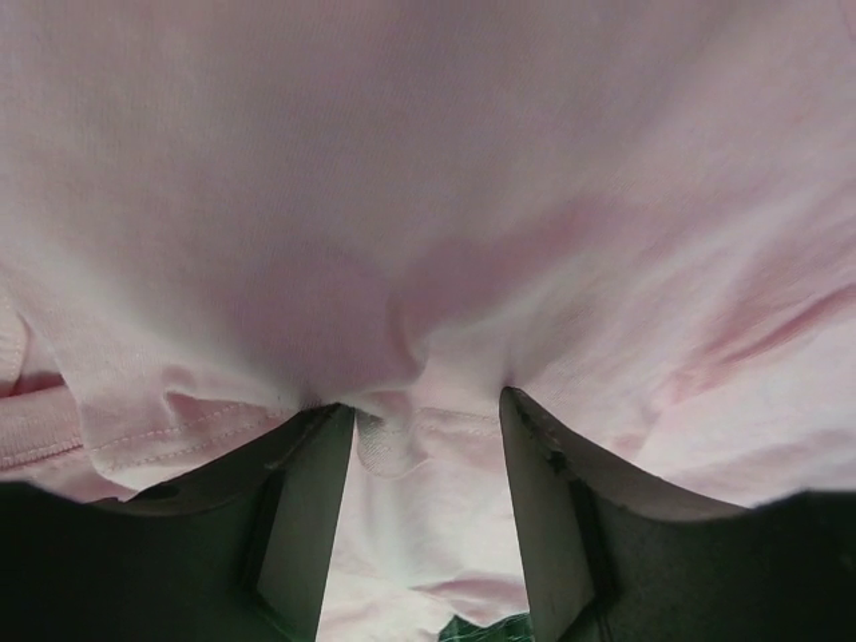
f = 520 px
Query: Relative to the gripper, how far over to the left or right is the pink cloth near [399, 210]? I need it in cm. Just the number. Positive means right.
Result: -0.4
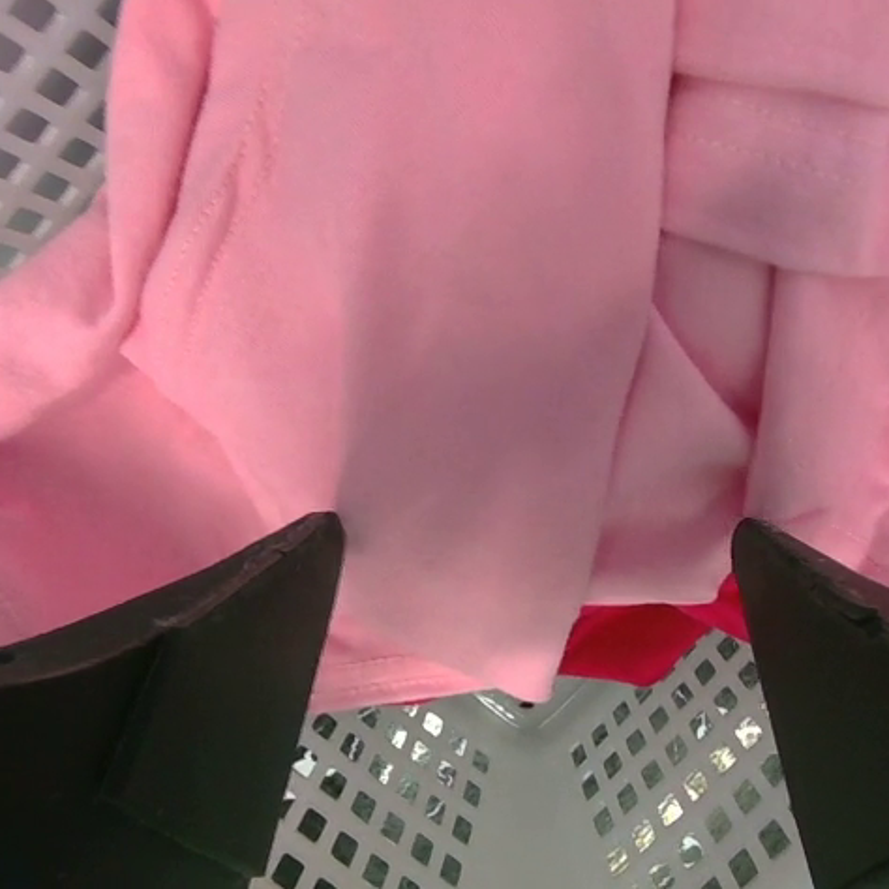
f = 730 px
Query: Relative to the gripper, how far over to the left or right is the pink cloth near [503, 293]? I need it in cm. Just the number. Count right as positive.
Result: -0.6
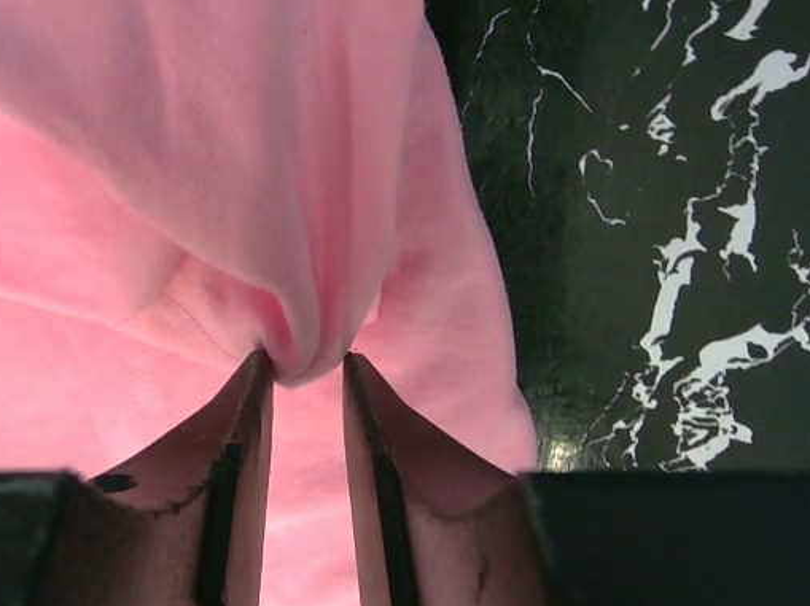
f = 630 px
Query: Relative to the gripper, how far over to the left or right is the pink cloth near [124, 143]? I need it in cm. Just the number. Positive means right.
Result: -3.8
